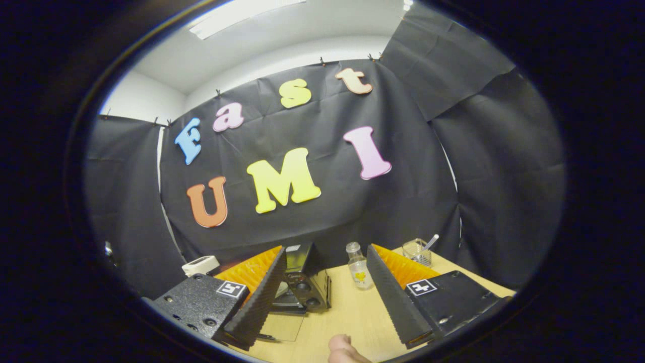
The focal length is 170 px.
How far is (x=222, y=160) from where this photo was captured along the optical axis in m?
0.83

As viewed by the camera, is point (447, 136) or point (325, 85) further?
point (325, 85)

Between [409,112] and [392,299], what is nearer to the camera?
[392,299]

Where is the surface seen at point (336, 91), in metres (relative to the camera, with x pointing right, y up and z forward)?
(0.081, 0.646, 0.831)

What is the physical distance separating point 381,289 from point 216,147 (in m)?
1.09

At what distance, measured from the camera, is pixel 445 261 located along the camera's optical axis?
1.259 feet

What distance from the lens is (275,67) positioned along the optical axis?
92.6 cm

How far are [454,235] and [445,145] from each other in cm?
63.5

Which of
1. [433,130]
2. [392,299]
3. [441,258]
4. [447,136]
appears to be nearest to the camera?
[392,299]

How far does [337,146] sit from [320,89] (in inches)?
17.82

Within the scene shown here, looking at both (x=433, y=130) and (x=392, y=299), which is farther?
(x=433, y=130)

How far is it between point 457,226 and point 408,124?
0.78 metres

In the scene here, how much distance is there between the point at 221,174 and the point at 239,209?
26.5cm

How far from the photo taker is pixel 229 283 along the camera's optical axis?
63 mm

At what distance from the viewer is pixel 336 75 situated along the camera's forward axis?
33.07 inches

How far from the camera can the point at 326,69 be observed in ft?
2.83

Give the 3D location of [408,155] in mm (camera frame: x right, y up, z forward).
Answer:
(457, 181, 779)

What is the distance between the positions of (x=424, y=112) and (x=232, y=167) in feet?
3.95

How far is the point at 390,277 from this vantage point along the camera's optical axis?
0.08 m

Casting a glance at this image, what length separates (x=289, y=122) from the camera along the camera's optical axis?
0.83 m

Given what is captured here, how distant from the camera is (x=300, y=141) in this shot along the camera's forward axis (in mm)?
823

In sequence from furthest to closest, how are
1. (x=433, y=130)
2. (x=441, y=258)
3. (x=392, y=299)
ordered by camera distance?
(x=433, y=130) → (x=441, y=258) → (x=392, y=299)

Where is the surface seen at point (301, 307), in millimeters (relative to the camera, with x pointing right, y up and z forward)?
(-65, -413, 348)
